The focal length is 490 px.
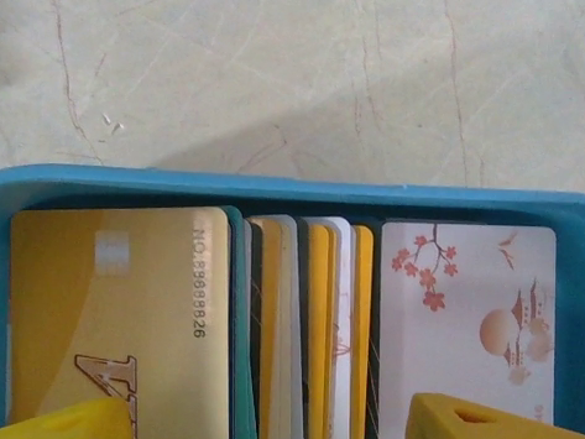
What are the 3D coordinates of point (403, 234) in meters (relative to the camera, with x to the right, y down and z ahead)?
(0.028, 0.004, 0.127)

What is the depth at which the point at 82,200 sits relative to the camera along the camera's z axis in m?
0.11

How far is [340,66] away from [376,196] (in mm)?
61

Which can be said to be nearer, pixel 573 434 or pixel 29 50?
pixel 573 434

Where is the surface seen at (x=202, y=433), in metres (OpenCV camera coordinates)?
(-0.021, 0.049, 0.109)

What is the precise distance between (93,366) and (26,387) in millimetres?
18

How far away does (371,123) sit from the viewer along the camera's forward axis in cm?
15.4

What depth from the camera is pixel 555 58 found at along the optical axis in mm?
175

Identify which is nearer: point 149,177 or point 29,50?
point 149,177

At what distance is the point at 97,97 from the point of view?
0.431ft

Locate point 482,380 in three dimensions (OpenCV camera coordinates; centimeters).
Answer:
(5.1, 4.3, 13.1)

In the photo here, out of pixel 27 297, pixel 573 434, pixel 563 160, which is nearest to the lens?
pixel 573 434

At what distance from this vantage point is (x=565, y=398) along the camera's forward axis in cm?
15.0

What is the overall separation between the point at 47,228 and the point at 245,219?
0.05 m

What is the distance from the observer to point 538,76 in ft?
0.57

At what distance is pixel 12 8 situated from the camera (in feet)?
0.42

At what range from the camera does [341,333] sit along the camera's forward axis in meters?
0.12

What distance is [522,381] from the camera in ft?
0.44

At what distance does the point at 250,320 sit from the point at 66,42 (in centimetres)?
9.0

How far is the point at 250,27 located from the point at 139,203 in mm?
66

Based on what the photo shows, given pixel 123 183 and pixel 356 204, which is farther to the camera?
pixel 356 204

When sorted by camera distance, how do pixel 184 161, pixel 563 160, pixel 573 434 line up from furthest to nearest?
pixel 563 160 > pixel 184 161 > pixel 573 434

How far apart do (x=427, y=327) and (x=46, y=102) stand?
4.63 inches
